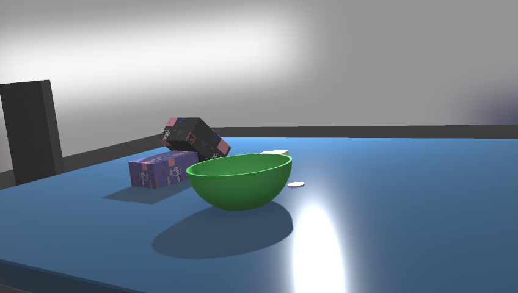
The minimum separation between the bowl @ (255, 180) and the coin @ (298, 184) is 41mm.
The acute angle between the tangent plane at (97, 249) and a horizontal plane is 0 deg.
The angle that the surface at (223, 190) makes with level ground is 70 deg.
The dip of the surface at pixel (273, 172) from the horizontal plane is 82 deg.
